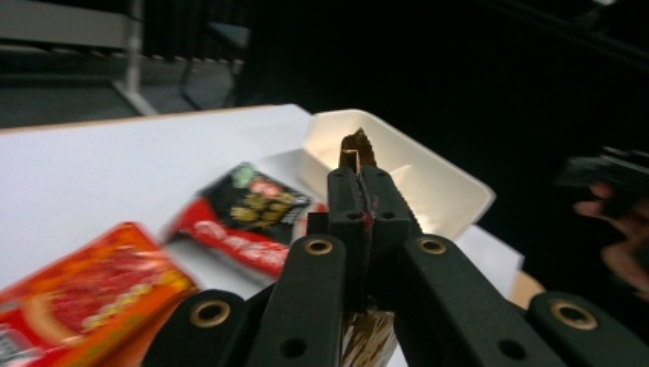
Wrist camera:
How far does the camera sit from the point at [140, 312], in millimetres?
231 millimetres
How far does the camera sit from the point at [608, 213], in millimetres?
283 millimetres
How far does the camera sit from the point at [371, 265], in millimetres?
75 millimetres
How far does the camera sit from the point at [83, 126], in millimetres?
397 millimetres
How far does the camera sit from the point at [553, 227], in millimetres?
1075 millimetres
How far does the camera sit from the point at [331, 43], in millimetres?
1354 millimetres
